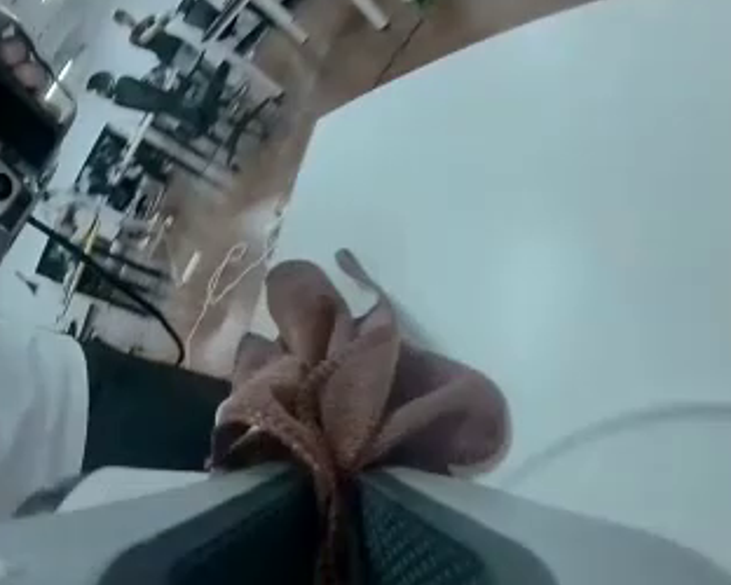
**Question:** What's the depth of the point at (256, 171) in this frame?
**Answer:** 7.7 feet.

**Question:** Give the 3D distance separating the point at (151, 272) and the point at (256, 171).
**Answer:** 5.7 feet.

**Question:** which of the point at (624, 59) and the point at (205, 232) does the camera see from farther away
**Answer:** The point at (205, 232).

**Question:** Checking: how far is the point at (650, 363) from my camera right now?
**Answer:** 0.3 feet.

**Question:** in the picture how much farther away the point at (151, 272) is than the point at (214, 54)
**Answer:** 2.9 feet.

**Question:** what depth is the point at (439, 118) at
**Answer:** 0.6 feet.

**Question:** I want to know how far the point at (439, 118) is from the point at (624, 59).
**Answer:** 0.3 feet.

